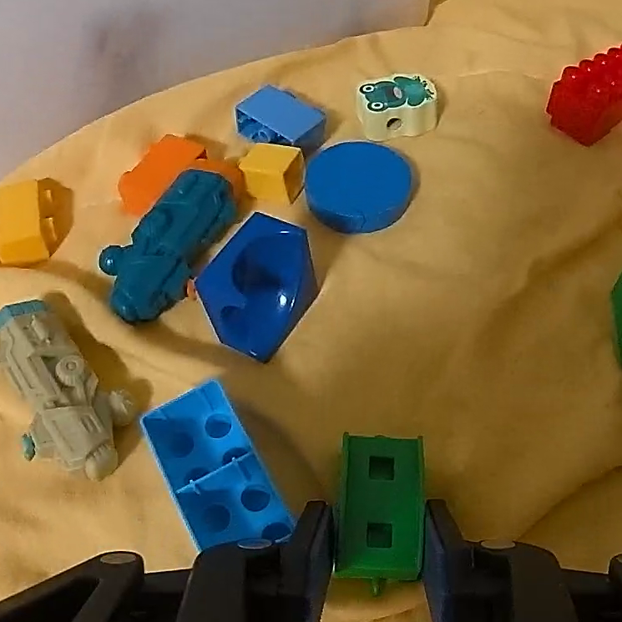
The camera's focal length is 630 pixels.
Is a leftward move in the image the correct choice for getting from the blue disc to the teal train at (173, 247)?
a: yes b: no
a
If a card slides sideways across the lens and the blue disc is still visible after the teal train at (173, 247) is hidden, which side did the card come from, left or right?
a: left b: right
a
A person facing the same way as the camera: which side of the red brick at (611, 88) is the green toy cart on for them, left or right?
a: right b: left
b
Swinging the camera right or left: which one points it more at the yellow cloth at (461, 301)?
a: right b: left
a
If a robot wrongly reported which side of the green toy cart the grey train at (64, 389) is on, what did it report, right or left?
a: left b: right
b
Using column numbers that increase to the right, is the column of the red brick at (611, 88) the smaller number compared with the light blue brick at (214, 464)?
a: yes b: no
b
